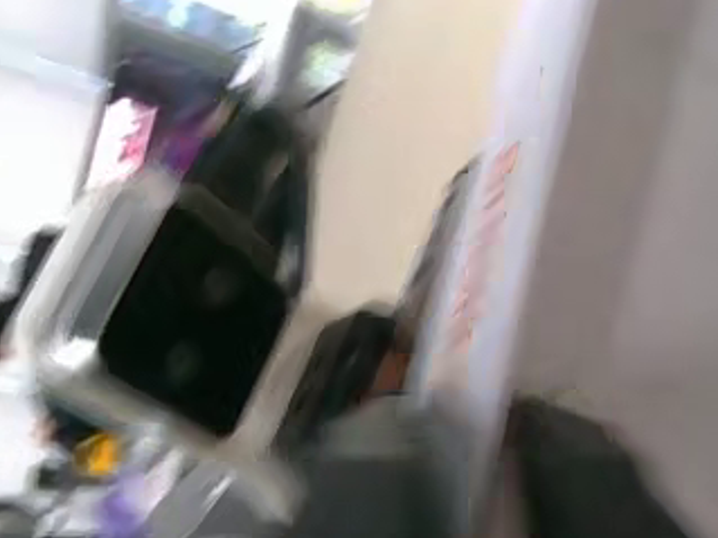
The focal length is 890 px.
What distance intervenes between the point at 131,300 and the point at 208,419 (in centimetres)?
3.4

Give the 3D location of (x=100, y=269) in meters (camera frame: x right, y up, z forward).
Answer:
(-0.051, 0.000, 0.178)

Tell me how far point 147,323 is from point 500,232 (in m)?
0.105

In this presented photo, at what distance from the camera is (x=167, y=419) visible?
0.190m

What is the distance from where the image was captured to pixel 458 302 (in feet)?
0.318

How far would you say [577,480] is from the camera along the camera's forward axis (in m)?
0.074

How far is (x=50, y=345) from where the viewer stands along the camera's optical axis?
175mm

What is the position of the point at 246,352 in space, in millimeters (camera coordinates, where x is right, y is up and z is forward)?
(-25, -19, 199)

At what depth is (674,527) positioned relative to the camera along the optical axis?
7.1cm

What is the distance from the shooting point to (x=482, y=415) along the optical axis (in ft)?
0.283

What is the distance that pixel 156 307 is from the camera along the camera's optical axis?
0.602ft

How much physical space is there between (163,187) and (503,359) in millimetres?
113

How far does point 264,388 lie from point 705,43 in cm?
12.0

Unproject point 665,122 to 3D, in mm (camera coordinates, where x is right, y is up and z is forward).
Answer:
(42, 20, 122)

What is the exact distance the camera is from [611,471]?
76 mm

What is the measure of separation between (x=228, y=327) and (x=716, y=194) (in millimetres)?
109

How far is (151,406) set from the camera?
187 millimetres

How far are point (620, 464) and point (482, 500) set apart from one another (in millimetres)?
13
